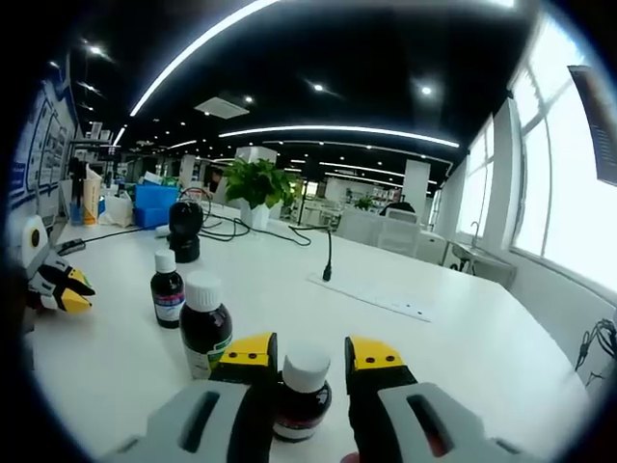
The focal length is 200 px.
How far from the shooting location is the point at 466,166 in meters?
3.319

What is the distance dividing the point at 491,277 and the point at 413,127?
315.0 cm

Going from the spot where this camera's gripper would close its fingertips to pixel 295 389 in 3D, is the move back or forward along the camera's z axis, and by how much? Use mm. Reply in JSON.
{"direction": "back", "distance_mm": 29}

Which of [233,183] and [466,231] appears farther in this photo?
[466,231]

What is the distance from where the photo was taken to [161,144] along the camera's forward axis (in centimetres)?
460.5

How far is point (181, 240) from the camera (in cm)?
38.2

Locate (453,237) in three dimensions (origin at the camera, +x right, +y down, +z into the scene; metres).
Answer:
(2.693, -0.009, 3.421)

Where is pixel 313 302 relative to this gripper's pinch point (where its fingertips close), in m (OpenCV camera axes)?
(-0.020, 0.064, 0.240)

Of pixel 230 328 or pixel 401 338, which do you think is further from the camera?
pixel 401 338

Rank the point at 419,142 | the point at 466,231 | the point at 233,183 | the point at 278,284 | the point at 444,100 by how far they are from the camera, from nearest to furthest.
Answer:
1. the point at 278,284
2. the point at 233,183
3. the point at 444,100
4. the point at 466,231
5. the point at 419,142

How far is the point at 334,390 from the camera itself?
17.5 cm

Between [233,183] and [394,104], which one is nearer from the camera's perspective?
[233,183]

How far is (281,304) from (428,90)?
3.284 meters

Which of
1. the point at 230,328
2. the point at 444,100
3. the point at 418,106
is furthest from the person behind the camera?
the point at 418,106

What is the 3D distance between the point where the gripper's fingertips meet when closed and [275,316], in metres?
0.198

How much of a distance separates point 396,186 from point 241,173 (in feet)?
16.569

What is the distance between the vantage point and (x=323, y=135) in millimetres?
4669

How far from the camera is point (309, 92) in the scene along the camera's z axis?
9.275 feet

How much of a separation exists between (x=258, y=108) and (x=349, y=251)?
13.582 ft

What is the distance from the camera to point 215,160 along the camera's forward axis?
5.035 m

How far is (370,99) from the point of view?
2739 millimetres

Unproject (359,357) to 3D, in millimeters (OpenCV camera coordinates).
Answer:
(18, 53, 79)

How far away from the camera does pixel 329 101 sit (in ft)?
10.036

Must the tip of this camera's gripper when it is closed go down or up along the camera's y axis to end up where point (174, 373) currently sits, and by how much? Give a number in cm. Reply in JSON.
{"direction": "down", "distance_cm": 8.5}

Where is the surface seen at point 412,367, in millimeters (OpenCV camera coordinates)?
(128, 177, 215)

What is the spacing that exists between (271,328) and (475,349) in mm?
357

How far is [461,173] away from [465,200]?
3.025 feet
